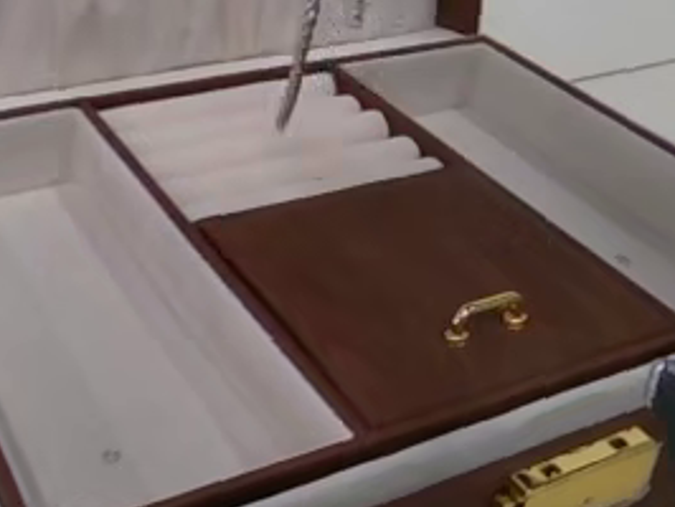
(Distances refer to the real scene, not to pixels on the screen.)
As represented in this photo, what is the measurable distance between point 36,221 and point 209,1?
0.096 metres

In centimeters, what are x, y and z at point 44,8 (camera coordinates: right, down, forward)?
(-8.8, -7.3, 29.4)

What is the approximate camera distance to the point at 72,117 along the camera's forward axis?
11.10 inches

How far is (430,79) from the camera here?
0.349 m

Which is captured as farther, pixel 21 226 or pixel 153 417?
pixel 21 226

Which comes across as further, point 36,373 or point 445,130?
point 445,130

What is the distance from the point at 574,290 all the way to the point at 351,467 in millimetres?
75

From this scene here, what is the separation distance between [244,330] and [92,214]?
3.52 inches

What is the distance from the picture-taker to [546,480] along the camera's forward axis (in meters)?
0.190

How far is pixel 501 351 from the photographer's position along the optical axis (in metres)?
0.204

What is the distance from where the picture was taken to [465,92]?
359 mm

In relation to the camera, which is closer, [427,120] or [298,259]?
[298,259]

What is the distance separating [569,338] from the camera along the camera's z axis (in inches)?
8.28

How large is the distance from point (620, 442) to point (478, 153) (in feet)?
0.543

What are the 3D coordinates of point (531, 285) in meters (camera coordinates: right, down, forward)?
(0.042, 0.007, 0.225)

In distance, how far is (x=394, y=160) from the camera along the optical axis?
27.5cm

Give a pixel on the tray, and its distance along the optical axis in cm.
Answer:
[338, 272], 22.1 cm

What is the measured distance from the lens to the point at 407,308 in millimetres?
212
